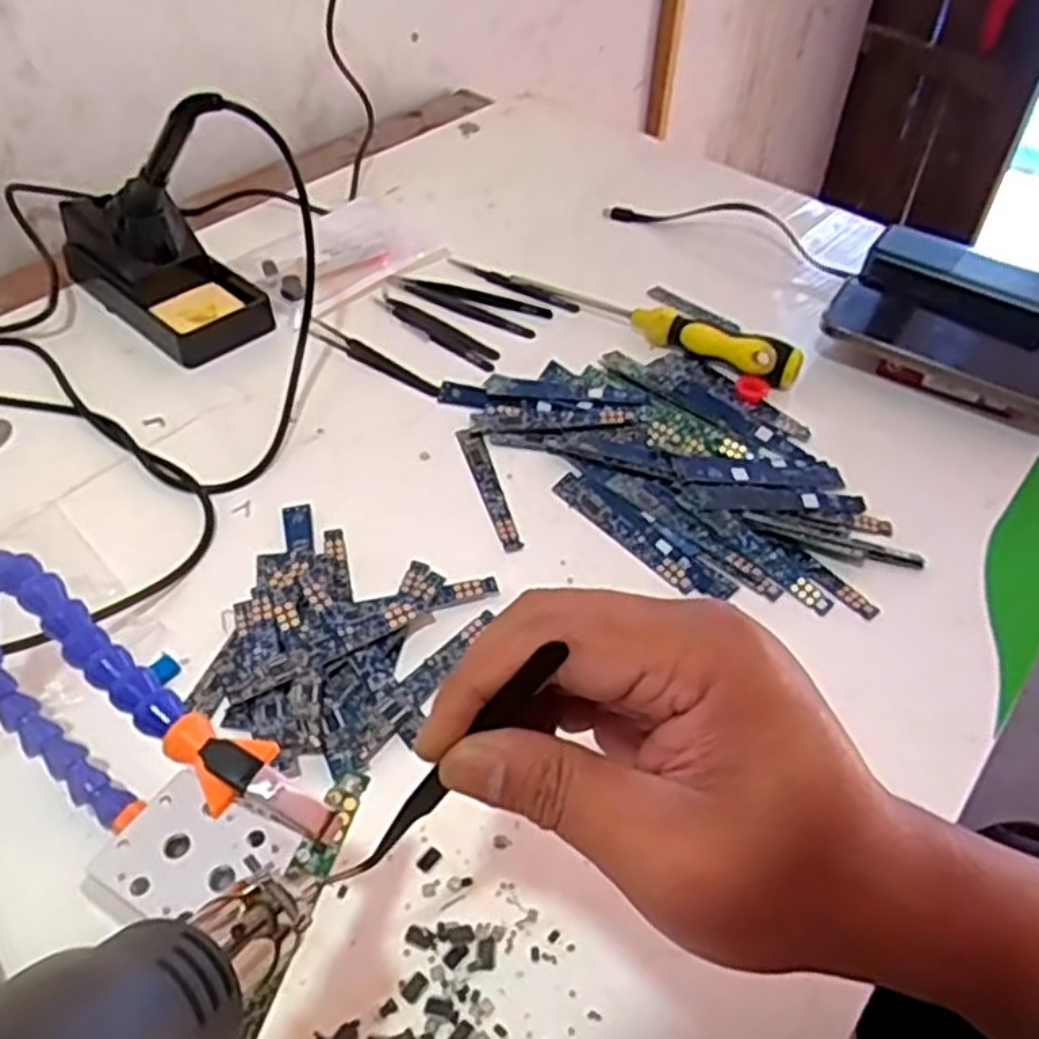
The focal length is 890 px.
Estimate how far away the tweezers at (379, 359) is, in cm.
58.5
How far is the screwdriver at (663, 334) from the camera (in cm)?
61.5
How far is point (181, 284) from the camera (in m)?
0.562
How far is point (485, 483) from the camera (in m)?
0.512
